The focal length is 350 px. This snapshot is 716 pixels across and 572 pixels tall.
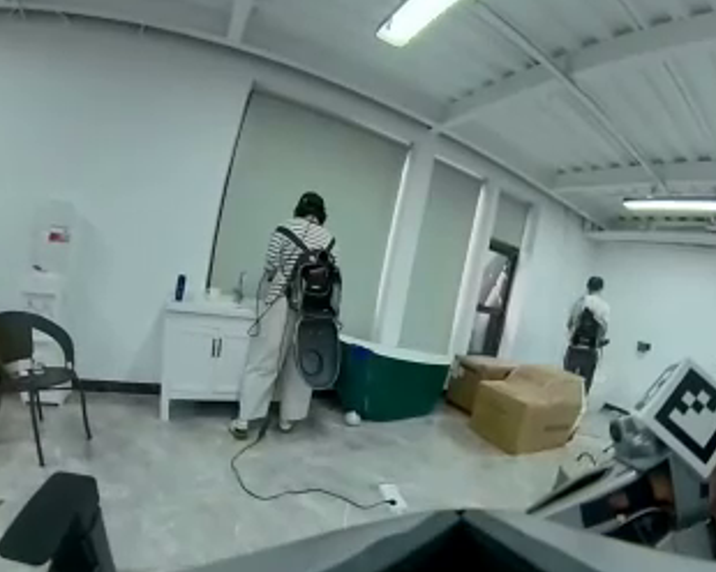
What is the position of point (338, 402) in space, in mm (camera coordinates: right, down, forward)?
(-195, 995, 2943)

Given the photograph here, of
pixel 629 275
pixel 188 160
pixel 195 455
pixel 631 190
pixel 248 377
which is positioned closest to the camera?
pixel 195 455

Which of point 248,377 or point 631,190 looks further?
point 631,190

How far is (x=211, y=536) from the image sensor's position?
1.219 meters

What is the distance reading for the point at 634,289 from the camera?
12.117 ft

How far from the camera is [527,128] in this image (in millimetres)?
2921

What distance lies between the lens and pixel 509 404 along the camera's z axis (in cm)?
235.8

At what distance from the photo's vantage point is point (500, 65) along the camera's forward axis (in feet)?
7.325

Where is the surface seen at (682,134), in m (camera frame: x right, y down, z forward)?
(2.473, -1.373, 1.981)

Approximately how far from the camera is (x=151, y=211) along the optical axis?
8.253 feet

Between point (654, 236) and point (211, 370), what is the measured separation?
4877 millimetres

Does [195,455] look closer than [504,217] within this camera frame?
Yes

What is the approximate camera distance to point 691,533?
130mm

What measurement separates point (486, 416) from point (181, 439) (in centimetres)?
220.1

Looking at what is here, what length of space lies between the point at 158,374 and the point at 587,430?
3916 millimetres

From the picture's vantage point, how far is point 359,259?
3.232 m

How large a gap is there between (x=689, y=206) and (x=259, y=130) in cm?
387.6

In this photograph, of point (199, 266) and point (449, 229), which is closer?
point (199, 266)

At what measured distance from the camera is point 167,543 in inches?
44.62

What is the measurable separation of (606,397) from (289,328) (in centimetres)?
422.7

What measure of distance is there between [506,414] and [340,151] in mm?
2621

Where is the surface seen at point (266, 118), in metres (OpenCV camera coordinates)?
(-0.777, -1.365, 2.868)

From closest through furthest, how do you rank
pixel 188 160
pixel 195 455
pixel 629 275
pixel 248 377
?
pixel 195 455 < pixel 248 377 < pixel 188 160 < pixel 629 275
